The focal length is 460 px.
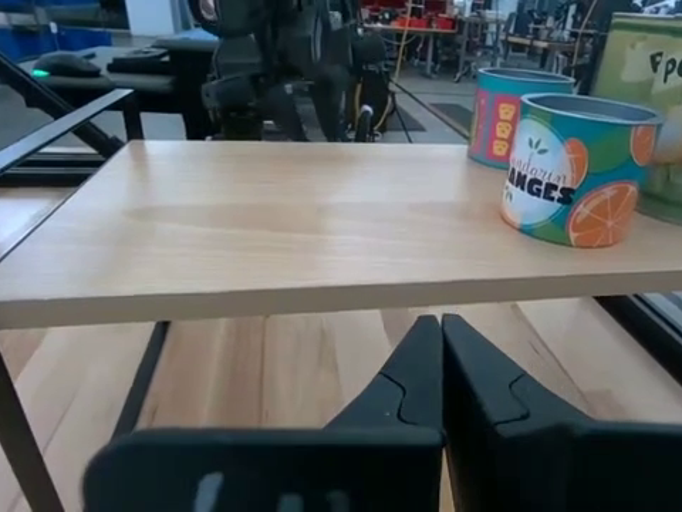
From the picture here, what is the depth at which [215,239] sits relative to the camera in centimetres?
20.8

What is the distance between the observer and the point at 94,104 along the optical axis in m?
0.274

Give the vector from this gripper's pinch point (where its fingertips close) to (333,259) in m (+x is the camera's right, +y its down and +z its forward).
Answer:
(-0.024, -0.018, 0.087)

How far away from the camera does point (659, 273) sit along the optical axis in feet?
0.634

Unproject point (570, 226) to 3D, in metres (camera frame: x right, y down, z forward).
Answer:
(0.108, -0.014, 0.207)

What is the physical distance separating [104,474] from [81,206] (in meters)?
0.226

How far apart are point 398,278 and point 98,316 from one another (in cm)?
11.0

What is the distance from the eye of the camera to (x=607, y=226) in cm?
20.8

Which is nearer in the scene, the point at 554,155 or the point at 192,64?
the point at 554,155

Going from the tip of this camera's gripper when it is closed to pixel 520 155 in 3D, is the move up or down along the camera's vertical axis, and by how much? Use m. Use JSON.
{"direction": "up", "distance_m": 0.068}

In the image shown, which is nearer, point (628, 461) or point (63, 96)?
point (628, 461)

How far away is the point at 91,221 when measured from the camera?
0.723 ft

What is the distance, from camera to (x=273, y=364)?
367 millimetres

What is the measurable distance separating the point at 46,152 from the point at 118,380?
51.3cm

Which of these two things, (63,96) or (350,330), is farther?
(63,96)

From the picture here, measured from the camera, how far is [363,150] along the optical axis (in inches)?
13.01

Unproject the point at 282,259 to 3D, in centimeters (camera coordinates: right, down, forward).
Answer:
(-2.4, 0.2, 19.4)

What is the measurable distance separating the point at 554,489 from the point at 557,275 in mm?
163

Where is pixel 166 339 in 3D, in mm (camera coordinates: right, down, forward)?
(-141, 68, 391)

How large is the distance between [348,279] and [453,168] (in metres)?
0.158

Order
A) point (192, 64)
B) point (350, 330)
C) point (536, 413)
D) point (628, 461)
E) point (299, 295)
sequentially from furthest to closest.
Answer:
point (192, 64)
point (350, 330)
point (299, 295)
point (536, 413)
point (628, 461)

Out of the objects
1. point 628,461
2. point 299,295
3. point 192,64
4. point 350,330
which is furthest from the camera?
point 192,64

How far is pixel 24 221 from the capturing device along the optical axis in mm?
562

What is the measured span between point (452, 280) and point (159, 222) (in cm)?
13.6

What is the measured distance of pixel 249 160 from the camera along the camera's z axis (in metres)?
0.301

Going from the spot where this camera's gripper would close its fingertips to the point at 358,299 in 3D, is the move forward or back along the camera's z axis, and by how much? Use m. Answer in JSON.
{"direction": "forward", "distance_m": 0.073}

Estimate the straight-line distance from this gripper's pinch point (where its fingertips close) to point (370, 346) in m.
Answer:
0.287
